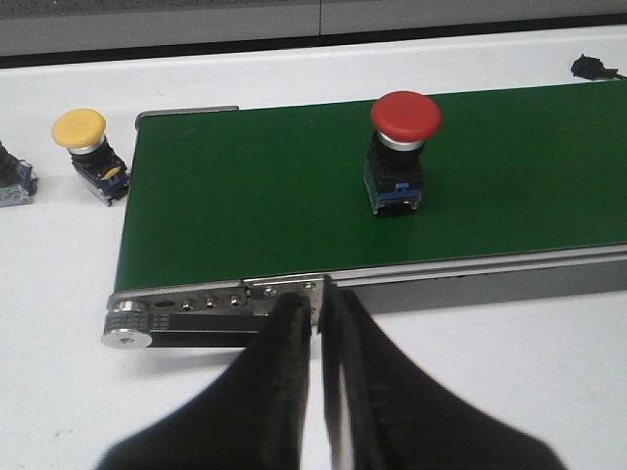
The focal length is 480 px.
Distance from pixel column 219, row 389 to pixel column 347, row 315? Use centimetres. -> approx. 3.5 centimetres
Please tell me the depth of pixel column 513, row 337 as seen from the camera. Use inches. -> approx. 13.4 inches
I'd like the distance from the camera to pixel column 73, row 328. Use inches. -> approx. 13.6 inches
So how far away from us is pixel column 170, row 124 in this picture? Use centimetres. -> approx. 37.0 centimetres
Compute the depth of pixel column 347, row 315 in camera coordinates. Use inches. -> approx. 4.0 inches
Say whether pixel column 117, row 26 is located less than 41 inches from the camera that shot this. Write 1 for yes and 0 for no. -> 1
